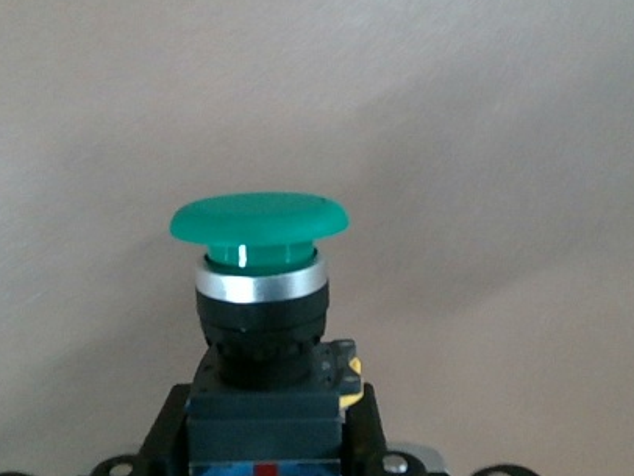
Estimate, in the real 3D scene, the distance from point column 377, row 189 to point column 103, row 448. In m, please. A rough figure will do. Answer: Around 0.14 meters.
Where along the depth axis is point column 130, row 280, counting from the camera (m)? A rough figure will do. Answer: Around 0.22 meters.
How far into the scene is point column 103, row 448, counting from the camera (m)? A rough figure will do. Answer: Around 0.24 meters.
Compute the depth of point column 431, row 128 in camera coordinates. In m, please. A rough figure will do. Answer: Around 0.21 meters.
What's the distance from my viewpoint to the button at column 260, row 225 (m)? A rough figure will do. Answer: Around 0.13 meters.
